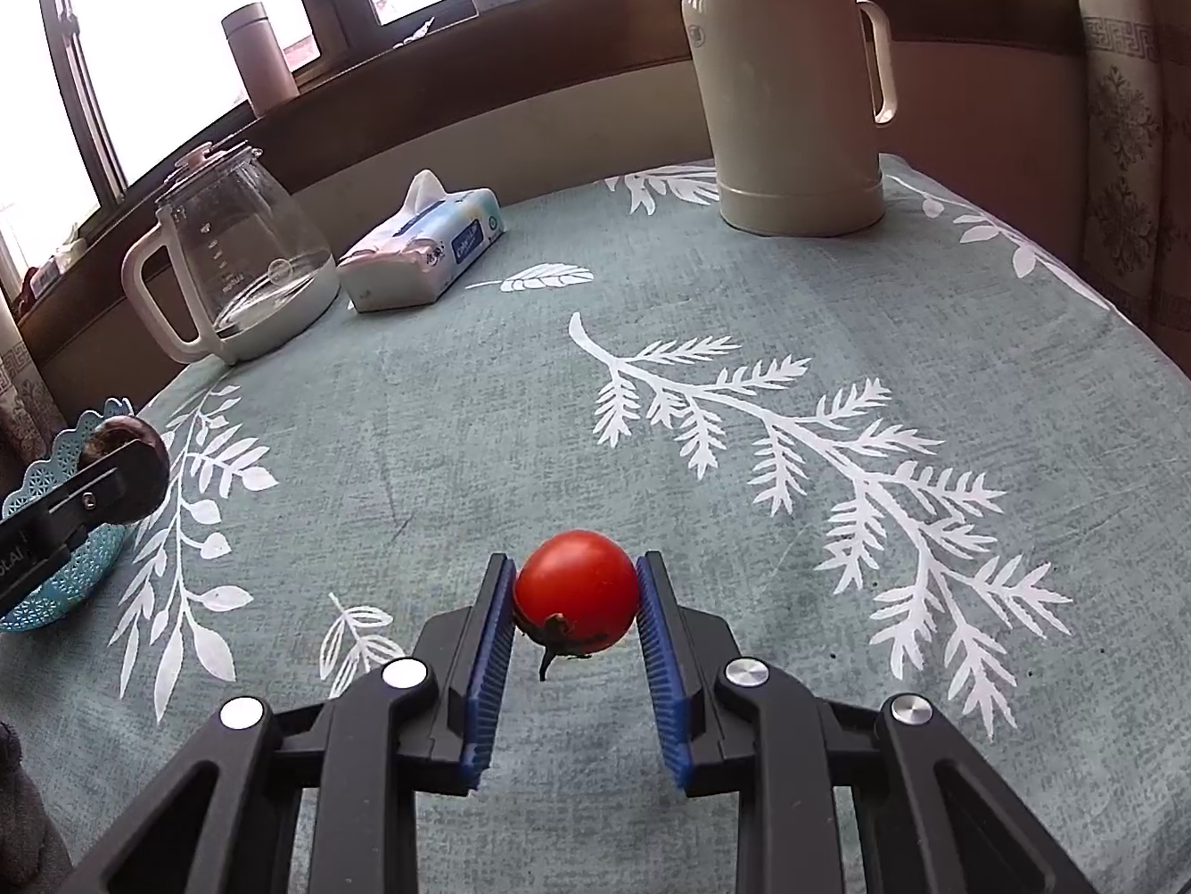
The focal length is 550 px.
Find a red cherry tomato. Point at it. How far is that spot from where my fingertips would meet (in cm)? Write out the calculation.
Where the fingertips would meet: at (581, 581), depth: about 12.9 cm
Red cherry tomato: at (575, 588), depth: about 10.8 cm
Forward = object depth - fingertip depth = 10.8 - 12.9 = -2.1 cm
Right of the fingertips: about -0.1 cm
Down from the fingertips: about -0.4 cm
Total distance = sqrt(forward^2 + right^2 + down^2) = sqrt((-2.1)^2 + (-0.1)^2 + (-0.4)^2) = 2.1 cm
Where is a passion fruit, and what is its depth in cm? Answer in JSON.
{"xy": [127, 431], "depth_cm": 15.5}
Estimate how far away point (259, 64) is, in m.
0.484
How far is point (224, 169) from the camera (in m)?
0.374
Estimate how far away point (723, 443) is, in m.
0.199
